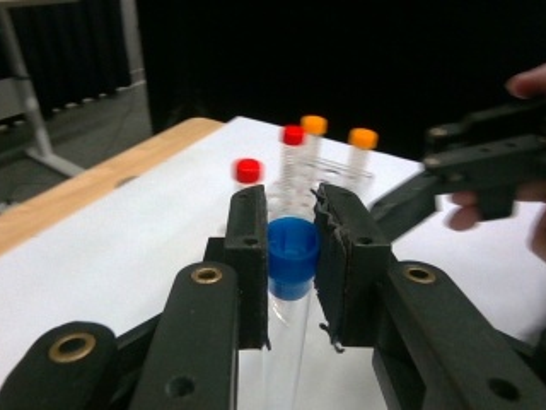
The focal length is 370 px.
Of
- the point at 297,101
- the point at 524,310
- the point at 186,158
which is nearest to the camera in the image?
the point at 524,310

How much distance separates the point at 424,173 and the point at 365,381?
168 millimetres

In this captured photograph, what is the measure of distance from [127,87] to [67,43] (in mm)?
532

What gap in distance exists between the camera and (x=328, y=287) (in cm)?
8.8

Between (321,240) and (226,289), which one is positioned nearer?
(226,289)

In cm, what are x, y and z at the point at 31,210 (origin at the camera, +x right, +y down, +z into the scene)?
(-29.6, 0.7, 43.8)

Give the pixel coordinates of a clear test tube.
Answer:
[290,257]

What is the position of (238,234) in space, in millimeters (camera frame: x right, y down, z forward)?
(-8, 7, 83)

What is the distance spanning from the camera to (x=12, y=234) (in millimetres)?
402

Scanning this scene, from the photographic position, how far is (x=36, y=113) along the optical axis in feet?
5.06

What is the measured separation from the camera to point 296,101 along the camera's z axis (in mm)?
1180

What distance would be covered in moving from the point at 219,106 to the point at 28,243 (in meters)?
1.18

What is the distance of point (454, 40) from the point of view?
843 millimetres

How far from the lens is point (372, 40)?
3.124 feet

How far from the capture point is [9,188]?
1.51 meters

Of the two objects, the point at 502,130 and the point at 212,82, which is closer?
the point at 502,130

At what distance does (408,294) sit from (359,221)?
0.02 metres

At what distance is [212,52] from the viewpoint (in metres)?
1.33
